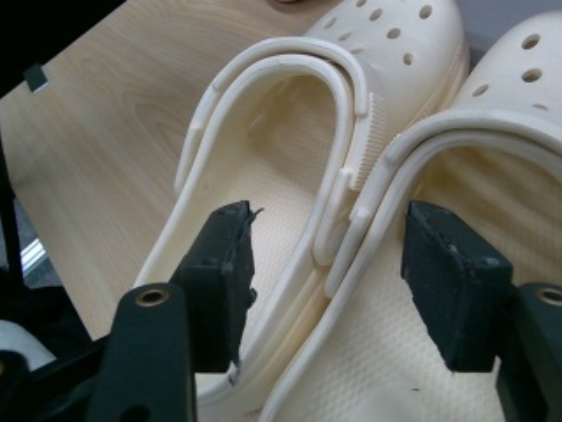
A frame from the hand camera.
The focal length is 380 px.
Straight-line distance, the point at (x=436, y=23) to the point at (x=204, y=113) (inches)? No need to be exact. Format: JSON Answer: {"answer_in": 5}
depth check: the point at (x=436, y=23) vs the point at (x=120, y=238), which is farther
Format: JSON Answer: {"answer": "point at (x=120, y=238)"}
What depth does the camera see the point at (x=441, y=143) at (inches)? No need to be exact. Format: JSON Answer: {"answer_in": 4}
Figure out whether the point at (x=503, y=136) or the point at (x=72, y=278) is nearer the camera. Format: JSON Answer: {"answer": "point at (x=503, y=136)"}
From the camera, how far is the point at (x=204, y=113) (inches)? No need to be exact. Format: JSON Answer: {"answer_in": 7}
